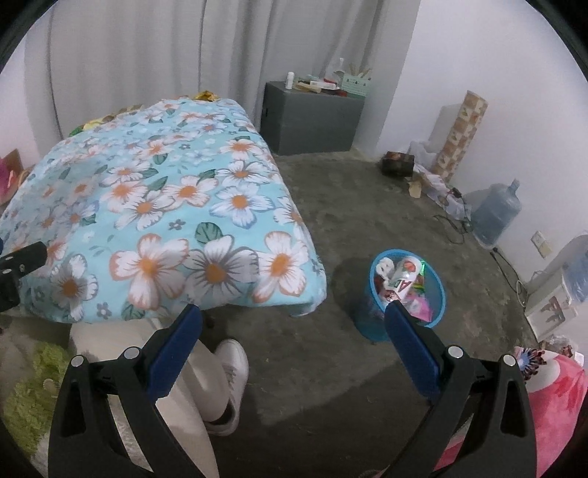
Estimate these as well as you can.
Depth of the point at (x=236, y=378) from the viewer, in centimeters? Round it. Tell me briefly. The point at (x=236, y=378) lies at roughly 49cm from the camera.
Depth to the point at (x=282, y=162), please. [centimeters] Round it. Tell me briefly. The z-distance from the camera to the point at (x=282, y=162) is 126cm.
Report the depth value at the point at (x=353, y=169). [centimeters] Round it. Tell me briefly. From the lens, the point at (x=353, y=169) is about 133cm away.
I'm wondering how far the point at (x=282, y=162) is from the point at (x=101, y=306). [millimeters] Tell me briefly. The segment joining the point at (x=101, y=306) and the point at (x=282, y=162) has a length of 1241mm.
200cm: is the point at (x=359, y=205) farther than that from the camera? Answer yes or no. no
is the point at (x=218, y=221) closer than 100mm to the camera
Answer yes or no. no
